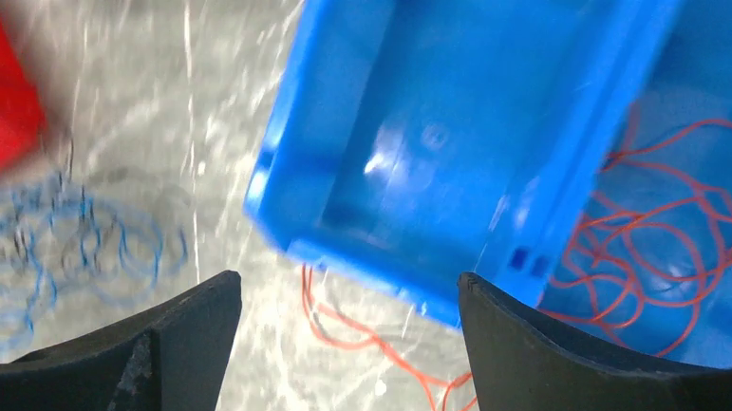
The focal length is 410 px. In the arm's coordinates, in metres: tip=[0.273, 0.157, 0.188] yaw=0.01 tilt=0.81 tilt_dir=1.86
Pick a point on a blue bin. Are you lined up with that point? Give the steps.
Blue bin: pixel (446, 141)
Going straight down, the gripper lands at: (420, 227)
Offset right in the picture ≈ 0.020 m
Offset up in the picture ≈ 0.064 m
Picture right, in the arm's axes = (cos(yaw), sin(yaw)) = (cos(0.01), sin(0.01)) = (1.000, 0.010)
Picture up, in the arm's axes = (-sin(yaw), cos(yaw)) = (-0.010, 1.000)
Move = offset right × picture right + offset up × picture up = 0.020 × (1.000, 0.010) + 0.064 × (-0.010, 1.000) = (0.019, 0.064) m
Goal = tip + move = (0.273, 0.157) + (0.019, 0.064) = (0.292, 0.221) m
Distance to move = √(0.019² + 0.064²) = 0.067 m
Lined up (within 0.02 m)? 0.067 ≥ 0.02, so no
